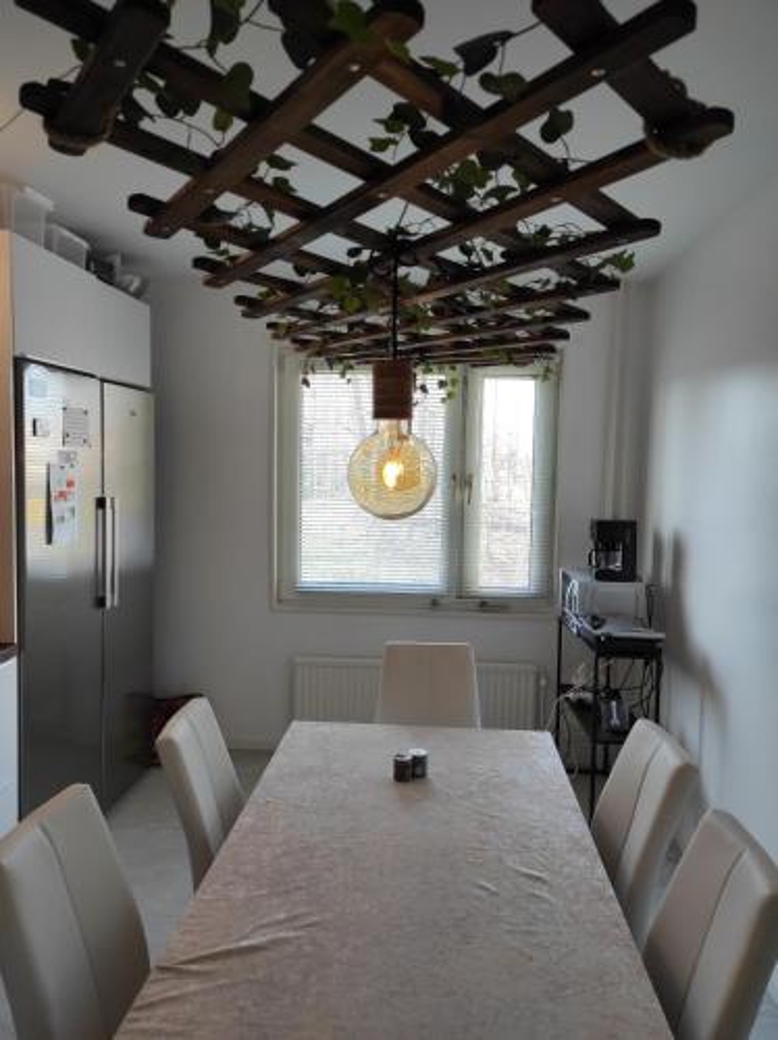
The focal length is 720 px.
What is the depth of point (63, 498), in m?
2.850
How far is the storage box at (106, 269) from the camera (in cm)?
346.3
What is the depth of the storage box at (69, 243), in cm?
303.4
